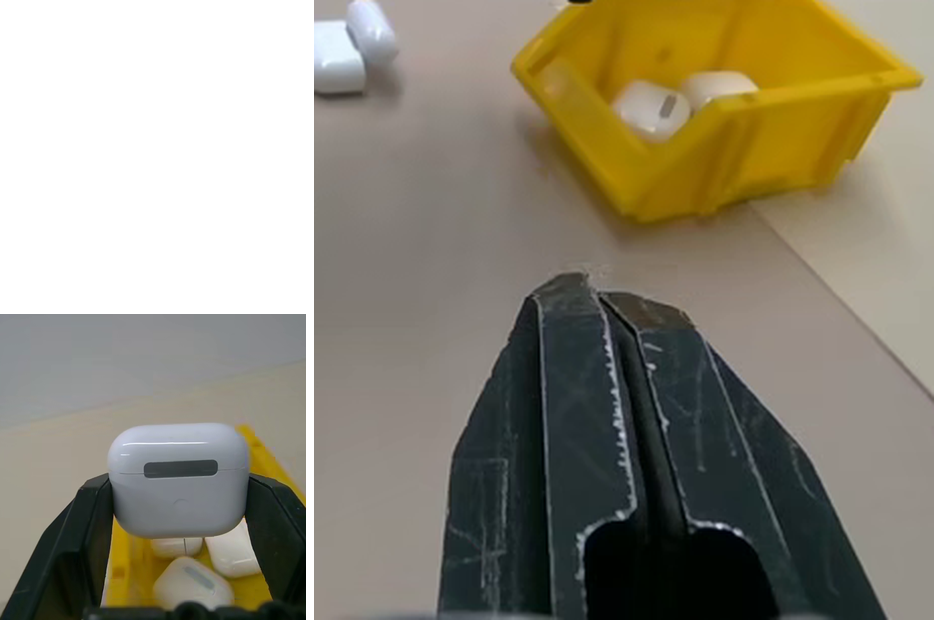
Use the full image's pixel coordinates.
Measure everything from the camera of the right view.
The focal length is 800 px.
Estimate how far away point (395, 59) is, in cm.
45.2
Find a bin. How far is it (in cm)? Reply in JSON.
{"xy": [751, 144], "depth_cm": 35.9}
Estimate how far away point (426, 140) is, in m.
0.405
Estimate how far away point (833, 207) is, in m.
0.429
